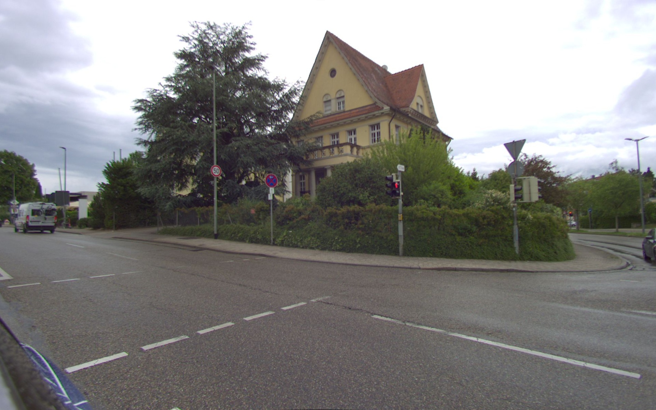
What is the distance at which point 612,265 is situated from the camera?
12241mm

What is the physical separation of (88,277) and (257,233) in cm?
792

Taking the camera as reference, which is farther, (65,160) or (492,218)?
(65,160)

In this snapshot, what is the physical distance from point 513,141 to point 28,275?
15.3 metres

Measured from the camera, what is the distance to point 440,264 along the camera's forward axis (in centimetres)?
1042

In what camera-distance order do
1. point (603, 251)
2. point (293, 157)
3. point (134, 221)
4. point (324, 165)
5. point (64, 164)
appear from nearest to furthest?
1. point (603, 251)
2. point (293, 157)
3. point (324, 165)
4. point (134, 221)
5. point (64, 164)

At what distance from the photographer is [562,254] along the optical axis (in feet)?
44.0

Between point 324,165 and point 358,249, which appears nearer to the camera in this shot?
point 358,249

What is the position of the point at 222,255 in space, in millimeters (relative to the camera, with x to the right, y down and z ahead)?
(-3804, 1889, 12984)

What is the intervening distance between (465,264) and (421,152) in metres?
7.23

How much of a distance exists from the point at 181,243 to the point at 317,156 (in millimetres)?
17294

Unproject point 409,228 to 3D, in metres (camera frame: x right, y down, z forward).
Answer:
(3.62, 0.98, 14.27)

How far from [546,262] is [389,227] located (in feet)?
18.7

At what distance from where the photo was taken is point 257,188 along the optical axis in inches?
1009

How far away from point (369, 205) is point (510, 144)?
18.8ft

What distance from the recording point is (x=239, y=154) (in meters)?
21.2

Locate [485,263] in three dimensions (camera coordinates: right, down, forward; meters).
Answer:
(5.20, 1.86, 10.91)

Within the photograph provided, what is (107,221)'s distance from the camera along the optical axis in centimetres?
2874

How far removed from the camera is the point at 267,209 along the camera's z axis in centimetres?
1528

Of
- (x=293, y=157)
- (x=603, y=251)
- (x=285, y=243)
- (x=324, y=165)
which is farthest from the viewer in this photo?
(x=324, y=165)

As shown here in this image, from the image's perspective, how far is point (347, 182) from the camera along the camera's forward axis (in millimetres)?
14544

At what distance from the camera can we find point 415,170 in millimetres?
16808

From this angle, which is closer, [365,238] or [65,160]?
[365,238]
